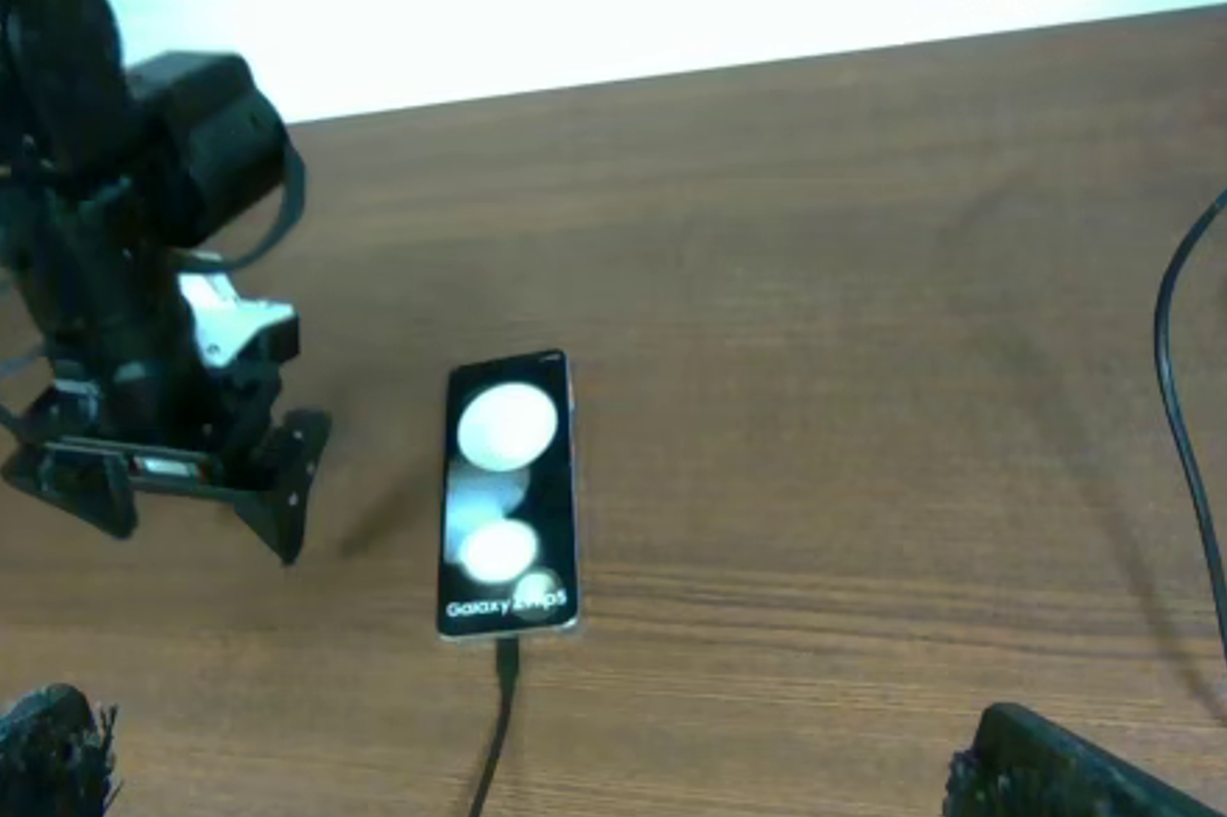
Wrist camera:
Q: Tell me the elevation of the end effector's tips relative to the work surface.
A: 30.7 cm.
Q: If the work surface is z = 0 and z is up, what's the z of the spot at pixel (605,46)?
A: 3.1 cm.
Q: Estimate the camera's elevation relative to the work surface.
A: 40.1 cm.
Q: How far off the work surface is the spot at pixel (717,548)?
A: 0.0 cm.
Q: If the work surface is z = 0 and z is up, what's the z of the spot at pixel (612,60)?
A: 2.0 cm.
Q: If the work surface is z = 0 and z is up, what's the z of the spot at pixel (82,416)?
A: 14.3 cm.
